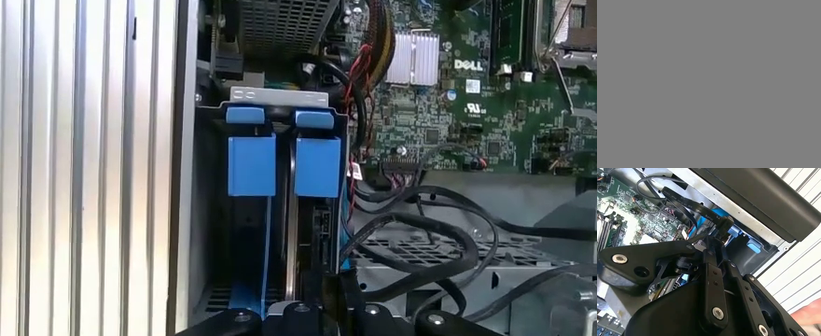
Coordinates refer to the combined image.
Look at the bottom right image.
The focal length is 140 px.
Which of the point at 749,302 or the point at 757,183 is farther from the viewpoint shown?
the point at 757,183

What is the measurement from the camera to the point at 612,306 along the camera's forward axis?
0.066 meters

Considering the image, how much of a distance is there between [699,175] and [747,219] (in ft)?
0.194

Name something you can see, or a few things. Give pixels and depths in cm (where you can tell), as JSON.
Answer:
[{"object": "green motherboard", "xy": [636, 220], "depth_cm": 30.8}, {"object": "black flat disk wire", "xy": [699, 207]}]

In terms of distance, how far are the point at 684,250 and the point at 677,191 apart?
4.96 inches

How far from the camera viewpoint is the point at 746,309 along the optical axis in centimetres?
7.5

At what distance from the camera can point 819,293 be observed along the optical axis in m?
0.360

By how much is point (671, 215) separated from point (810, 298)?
1.373 feet

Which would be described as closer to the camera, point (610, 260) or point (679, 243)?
point (610, 260)

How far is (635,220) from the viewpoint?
1.010 ft

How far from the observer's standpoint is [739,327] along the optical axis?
0.072 meters

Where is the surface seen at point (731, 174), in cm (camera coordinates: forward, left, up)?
(11.6, -1.9, 6.5)

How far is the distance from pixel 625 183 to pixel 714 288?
315 mm

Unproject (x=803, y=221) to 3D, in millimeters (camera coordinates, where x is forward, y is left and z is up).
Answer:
(128, -89, 28)

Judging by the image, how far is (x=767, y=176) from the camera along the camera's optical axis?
0.118 meters

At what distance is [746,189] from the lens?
0.394 ft

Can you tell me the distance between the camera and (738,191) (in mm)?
121

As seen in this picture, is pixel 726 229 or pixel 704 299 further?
pixel 726 229
